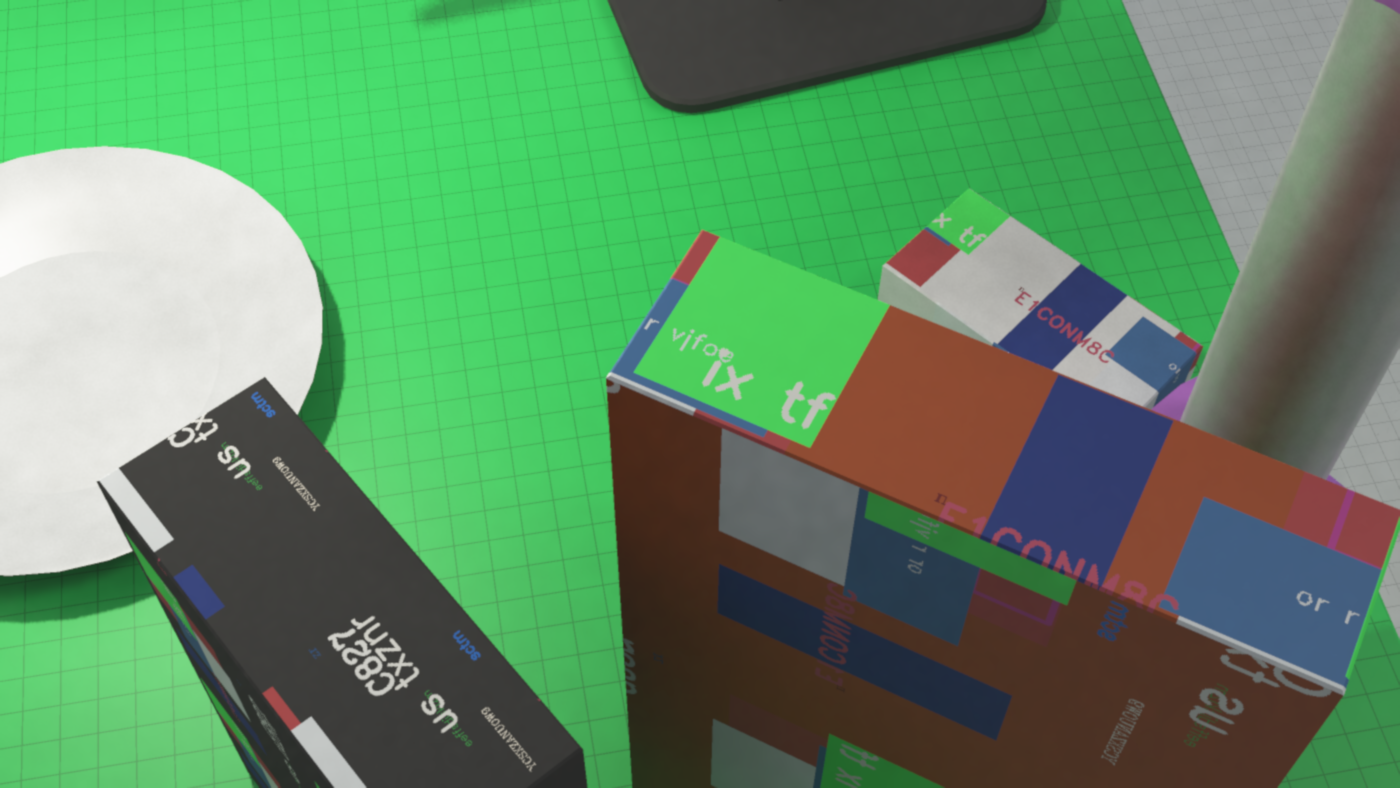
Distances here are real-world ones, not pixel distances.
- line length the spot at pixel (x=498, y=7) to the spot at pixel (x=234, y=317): 23 cm
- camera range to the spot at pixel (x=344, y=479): 54 cm
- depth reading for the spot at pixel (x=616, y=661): 76 cm
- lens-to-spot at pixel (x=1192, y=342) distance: 77 cm
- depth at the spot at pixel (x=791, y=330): 48 cm
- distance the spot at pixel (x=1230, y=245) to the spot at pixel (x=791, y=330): 163 cm
